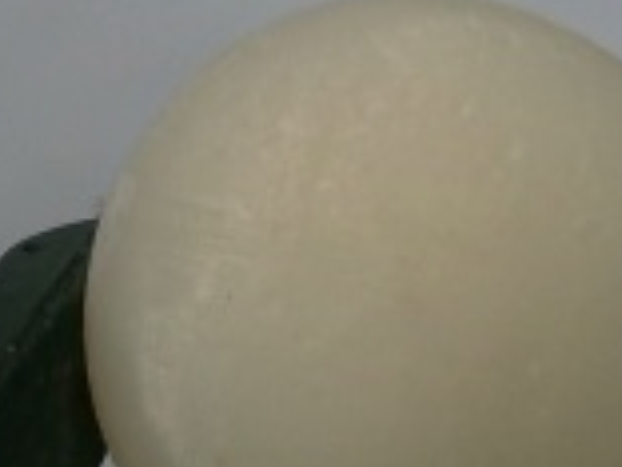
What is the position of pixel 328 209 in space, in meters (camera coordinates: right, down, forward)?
(0.002, -0.002, 0.074)

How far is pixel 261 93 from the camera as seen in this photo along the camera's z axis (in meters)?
0.079

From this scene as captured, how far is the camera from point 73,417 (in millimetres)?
83

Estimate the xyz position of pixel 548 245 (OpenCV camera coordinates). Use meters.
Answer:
(0.020, 0.001, 0.074)

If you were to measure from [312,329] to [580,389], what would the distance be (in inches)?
0.90

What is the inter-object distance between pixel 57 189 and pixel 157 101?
0.027 m

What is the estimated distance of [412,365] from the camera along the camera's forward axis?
7.2cm

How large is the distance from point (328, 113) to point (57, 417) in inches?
1.46

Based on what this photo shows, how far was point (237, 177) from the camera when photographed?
3.03 inches

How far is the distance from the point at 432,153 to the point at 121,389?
3.4cm

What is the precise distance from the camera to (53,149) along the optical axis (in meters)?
0.175

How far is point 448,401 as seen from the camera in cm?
7.2

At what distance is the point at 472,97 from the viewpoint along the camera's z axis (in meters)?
0.077

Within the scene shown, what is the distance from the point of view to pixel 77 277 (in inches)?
3.41

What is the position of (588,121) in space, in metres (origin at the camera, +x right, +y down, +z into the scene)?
(0.025, -0.010, 0.077)

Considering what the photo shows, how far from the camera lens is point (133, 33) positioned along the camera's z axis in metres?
0.184
